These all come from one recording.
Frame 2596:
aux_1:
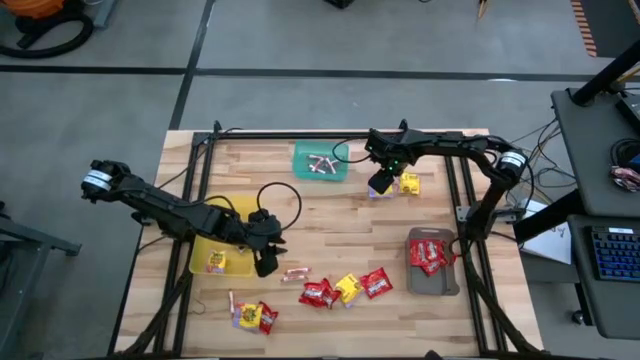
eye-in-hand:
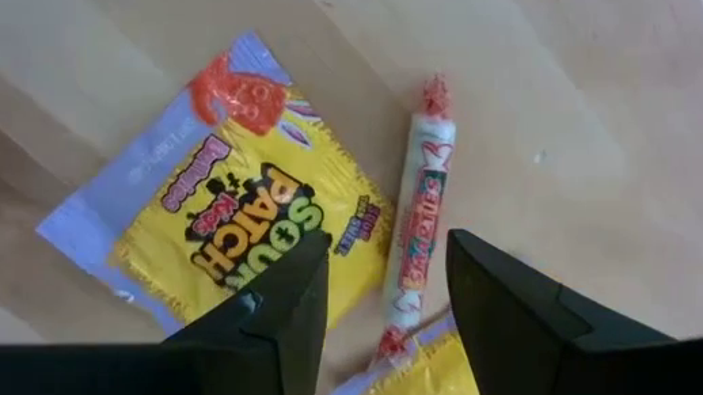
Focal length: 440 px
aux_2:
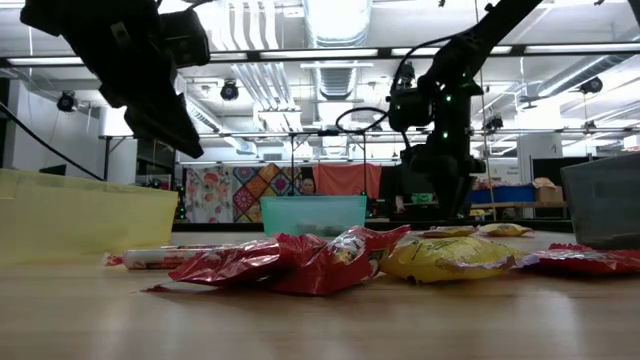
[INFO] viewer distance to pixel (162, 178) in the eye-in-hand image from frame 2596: 4.9 inches
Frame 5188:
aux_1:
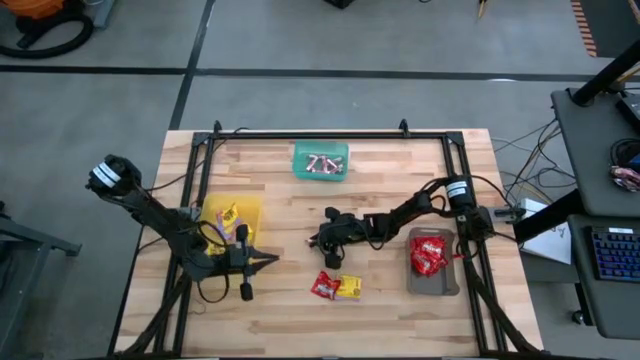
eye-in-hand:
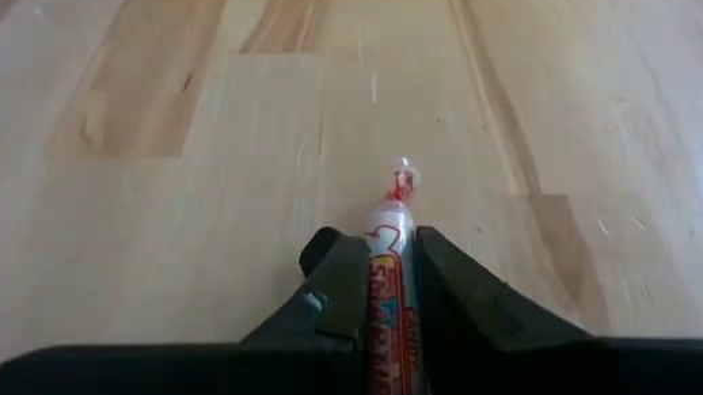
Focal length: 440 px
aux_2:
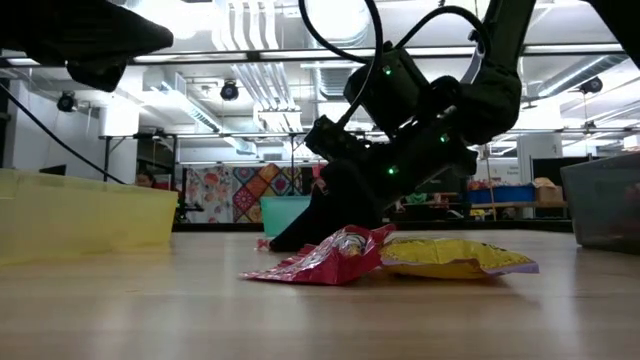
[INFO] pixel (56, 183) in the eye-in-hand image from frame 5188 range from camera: 4.4 inches
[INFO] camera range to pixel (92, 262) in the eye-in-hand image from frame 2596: 5.1 inches
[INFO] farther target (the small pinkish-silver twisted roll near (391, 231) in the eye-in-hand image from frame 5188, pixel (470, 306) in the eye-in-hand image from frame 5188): the small pinkish-silver twisted roll near (391, 231) in the eye-in-hand image from frame 5188
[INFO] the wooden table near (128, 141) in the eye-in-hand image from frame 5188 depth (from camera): 4.7 inches
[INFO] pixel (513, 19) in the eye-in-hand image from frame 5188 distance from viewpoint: 5.9 inches
